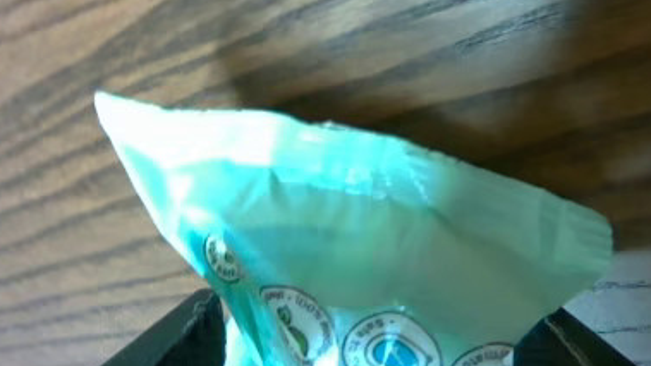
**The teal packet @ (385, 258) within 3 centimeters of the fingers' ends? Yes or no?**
yes

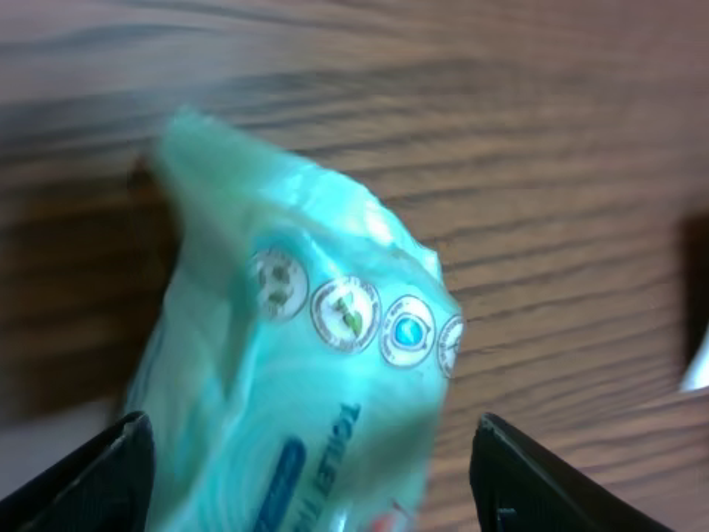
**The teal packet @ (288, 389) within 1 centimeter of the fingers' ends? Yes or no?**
no

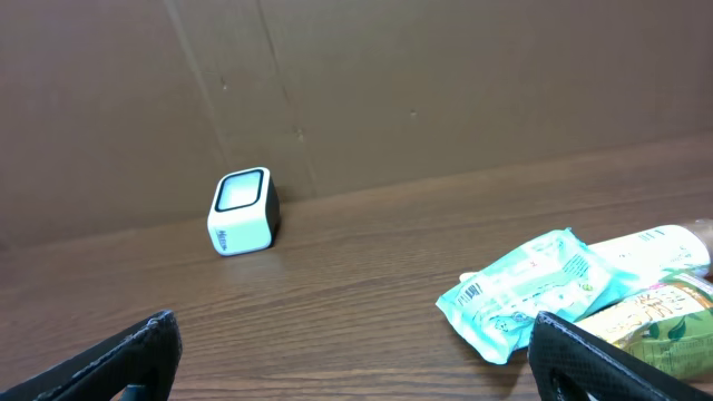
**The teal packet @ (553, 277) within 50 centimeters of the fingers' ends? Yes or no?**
yes

